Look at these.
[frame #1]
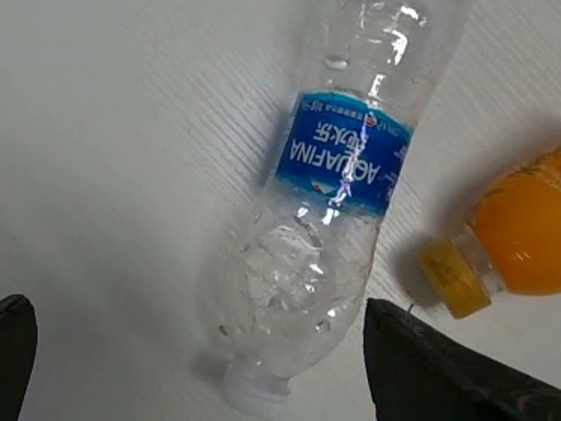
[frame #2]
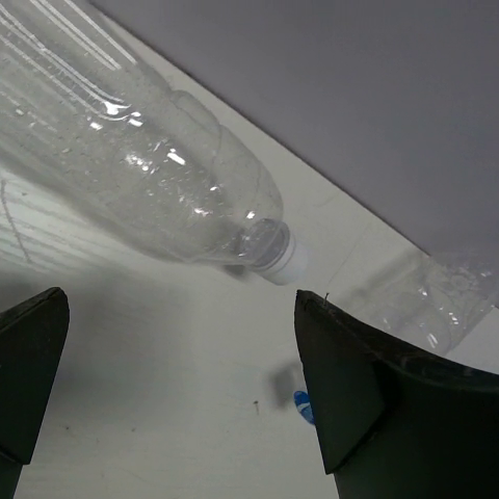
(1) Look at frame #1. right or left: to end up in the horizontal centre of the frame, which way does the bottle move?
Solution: Left.
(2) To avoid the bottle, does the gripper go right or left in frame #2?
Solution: Right.
